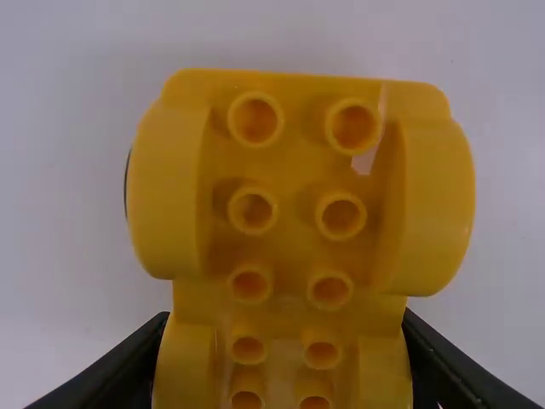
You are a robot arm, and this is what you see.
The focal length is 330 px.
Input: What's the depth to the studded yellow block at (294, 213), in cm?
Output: 6.6 centimeters
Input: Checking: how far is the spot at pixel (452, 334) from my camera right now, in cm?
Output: 12.1 centimeters
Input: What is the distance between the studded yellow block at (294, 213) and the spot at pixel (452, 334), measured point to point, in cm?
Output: 9.4 centimeters
